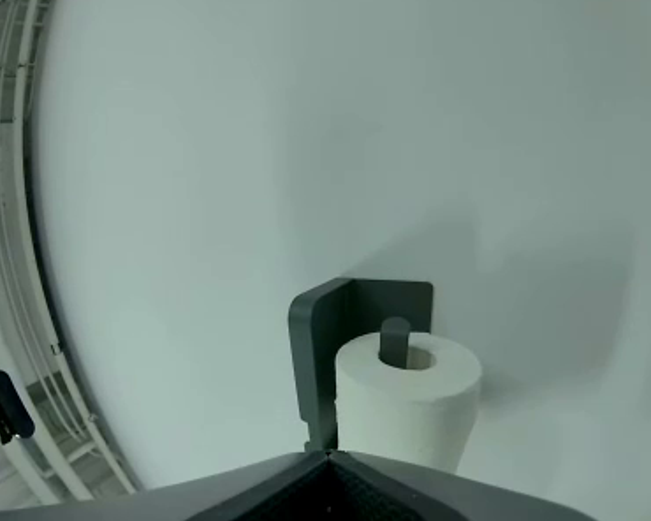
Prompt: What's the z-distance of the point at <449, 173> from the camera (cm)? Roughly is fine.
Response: Estimated at 20 centimeters.

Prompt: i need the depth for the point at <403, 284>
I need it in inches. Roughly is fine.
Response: 9 inches from the camera.

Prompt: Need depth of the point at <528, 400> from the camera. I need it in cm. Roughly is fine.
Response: Approximately 20 centimeters.

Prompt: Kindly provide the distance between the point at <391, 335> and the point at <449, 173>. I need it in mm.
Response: Best guess: 139 millimeters.

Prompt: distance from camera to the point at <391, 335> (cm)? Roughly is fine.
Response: It's 16 centimeters away.

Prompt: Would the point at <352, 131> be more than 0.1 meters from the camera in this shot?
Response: yes

